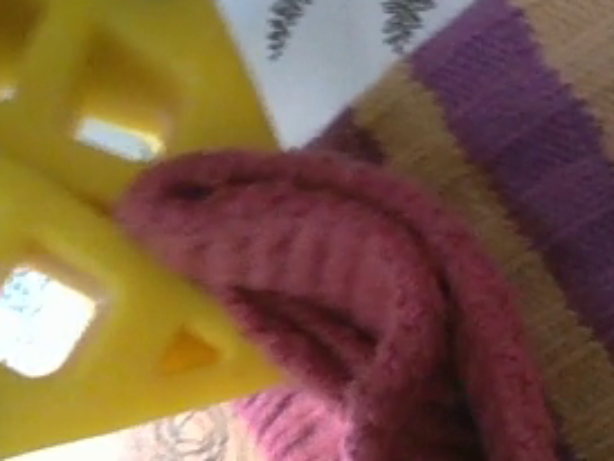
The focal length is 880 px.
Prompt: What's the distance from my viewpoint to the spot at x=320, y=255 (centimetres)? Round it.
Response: approx. 8 cm

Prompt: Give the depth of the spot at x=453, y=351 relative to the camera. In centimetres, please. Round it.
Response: approx. 7 cm

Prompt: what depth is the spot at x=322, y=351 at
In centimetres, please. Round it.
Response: approx. 8 cm

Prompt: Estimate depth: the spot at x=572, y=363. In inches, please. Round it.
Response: approx. 4 in

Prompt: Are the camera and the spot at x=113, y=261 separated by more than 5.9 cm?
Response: yep

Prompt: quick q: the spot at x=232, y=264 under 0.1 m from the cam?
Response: yep

